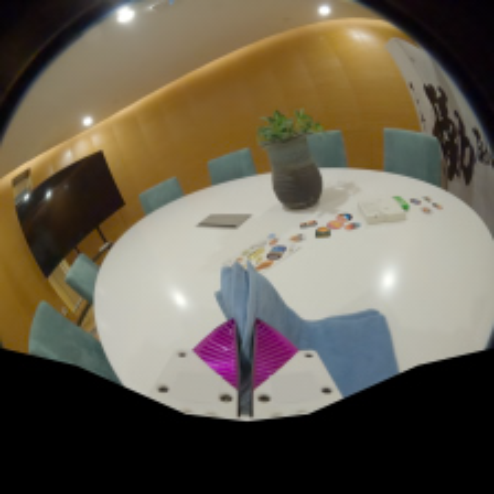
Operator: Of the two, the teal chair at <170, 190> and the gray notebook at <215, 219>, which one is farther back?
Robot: The teal chair
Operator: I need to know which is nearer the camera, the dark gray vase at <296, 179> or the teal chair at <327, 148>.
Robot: The dark gray vase
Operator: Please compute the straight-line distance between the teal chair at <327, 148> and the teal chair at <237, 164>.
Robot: Roughly 87.5 cm
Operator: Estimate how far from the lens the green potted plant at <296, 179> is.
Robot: Roughly 64.5 cm
